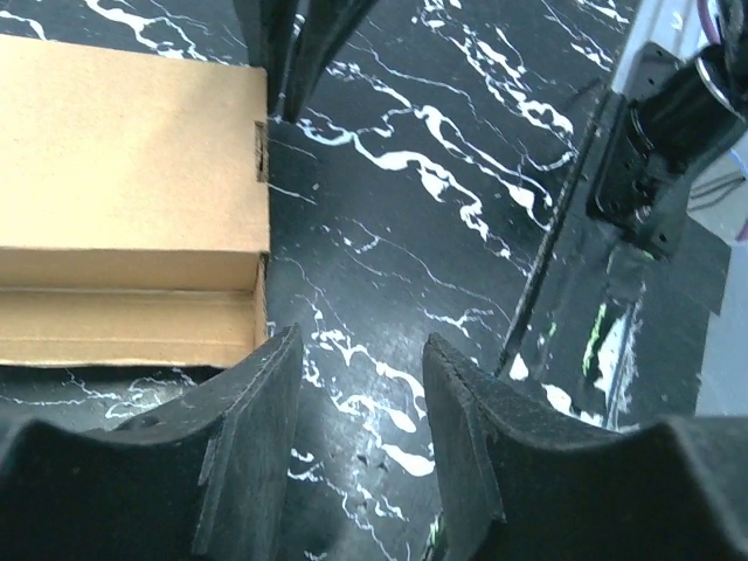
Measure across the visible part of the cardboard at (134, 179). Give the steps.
Physical size: about 13.0 cm
Edges: (134, 54), (134, 364)
Apparent size = 364 - 54 = 310 px
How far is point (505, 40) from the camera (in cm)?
34.4
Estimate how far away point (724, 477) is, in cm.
3.1
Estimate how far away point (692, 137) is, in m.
0.308
